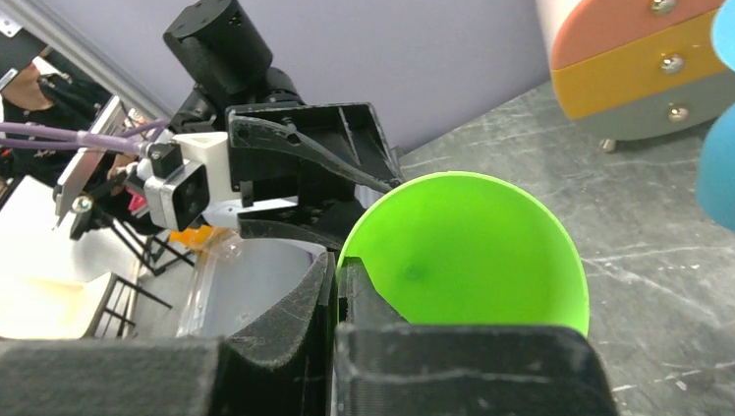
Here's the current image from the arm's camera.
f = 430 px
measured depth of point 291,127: 28 cm
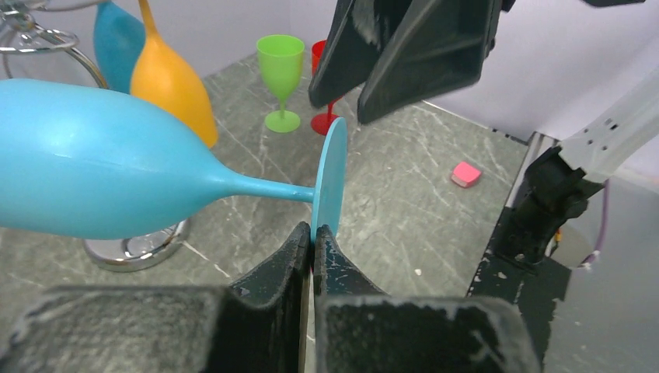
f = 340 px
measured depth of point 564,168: 45 cm
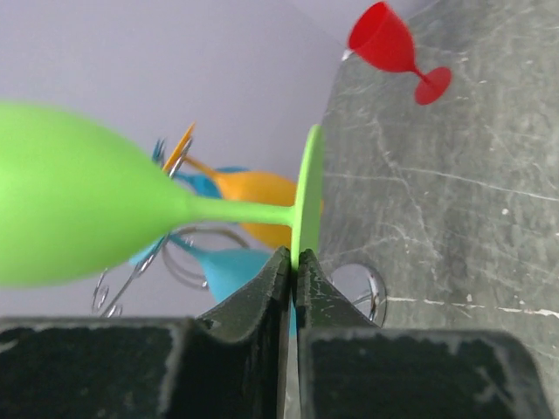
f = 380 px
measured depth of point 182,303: 71 cm
